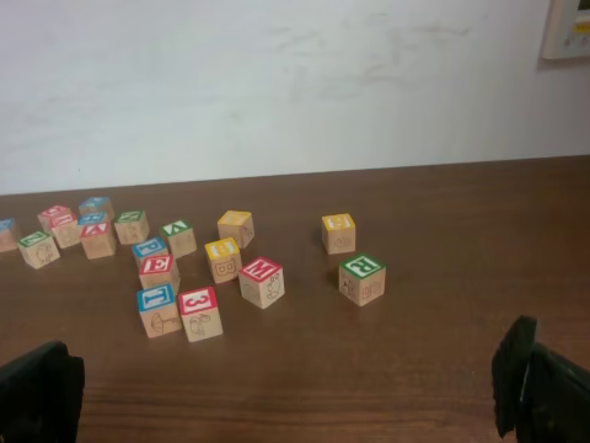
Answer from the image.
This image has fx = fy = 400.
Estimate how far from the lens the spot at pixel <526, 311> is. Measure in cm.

34.3 cm

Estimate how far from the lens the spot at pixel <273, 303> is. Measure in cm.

36.8 cm

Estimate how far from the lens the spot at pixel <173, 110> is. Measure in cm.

57.5 cm

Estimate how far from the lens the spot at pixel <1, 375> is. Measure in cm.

6.8 cm

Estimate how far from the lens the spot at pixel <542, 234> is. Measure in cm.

44.3 cm

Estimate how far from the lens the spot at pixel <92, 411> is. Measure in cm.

27.7 cm

